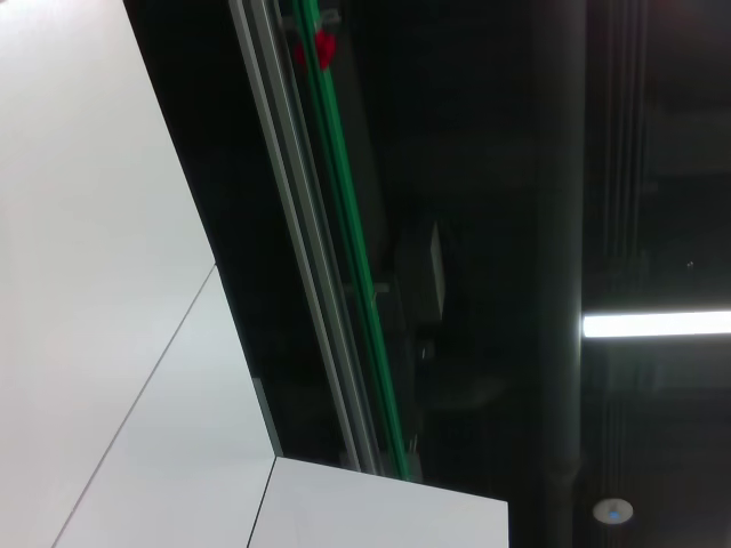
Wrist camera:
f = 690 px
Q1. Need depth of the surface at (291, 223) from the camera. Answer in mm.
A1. 2095 mm

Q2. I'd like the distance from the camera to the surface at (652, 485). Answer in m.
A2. 3.216 m

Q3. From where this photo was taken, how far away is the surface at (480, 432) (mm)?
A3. 2987 mm

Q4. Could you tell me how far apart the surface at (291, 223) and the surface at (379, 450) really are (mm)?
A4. 1054 mm

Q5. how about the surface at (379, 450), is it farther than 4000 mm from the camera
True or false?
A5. false

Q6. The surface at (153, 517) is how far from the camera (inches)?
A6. 29.1 in

